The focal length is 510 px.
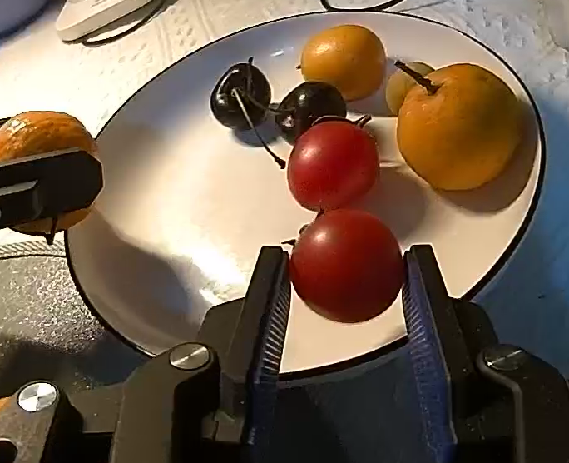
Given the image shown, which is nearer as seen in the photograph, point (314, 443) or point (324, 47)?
point (314, 443)

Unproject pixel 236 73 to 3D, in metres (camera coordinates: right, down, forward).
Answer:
(-0.021, -0.066, 0.210)

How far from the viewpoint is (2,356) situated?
18.9 cm

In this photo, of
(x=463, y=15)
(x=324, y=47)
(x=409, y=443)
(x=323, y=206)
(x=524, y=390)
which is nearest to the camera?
(x=524, y=390)

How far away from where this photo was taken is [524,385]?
2.80 inches

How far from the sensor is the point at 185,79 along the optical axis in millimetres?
232

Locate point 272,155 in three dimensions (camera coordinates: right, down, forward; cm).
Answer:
(-0.5, -3.1, 20.9)

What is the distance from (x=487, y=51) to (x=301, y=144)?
0.084 meters

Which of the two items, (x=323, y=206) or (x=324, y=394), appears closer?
(x=324, y=394)

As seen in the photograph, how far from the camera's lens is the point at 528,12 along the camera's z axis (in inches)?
8.96

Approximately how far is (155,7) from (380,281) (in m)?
0.315

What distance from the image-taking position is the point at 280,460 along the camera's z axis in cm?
14.1

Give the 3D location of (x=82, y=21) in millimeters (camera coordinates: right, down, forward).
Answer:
(-153, -147, 335)

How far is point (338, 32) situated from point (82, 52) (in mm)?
222

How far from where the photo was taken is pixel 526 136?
0.151m

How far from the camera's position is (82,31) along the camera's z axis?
1.123ft

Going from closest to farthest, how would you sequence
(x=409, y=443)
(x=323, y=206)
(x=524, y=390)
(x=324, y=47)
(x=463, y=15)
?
(x=524, y=390) < (x=409, y=443) < (x=323, y=206) < (x=324, y=47) < (x=463, y=15)

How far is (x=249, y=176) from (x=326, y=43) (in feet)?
0.209

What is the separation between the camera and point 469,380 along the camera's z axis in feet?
0.251

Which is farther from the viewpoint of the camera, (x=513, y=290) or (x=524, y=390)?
(x=513, y=290)

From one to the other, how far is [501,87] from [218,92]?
0.386 feet

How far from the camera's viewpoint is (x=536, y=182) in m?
0.136

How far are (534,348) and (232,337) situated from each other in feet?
0.317
